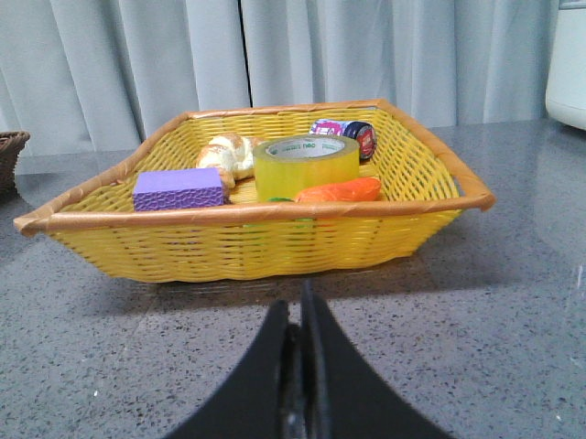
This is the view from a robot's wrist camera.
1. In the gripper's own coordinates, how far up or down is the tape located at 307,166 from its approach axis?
down 3.9 cm
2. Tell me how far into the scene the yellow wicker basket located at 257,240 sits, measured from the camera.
28.0 cm
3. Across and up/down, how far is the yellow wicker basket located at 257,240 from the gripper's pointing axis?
left 2.4 cm; down 4.6 cm
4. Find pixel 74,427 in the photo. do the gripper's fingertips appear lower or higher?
higher
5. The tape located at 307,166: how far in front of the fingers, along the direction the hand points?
30.6 cm
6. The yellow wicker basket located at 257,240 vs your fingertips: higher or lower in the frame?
higher
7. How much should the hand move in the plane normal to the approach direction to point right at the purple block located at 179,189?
left 8.1 cm; down 2.5 cm
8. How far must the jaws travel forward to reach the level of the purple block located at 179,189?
19.5 cm
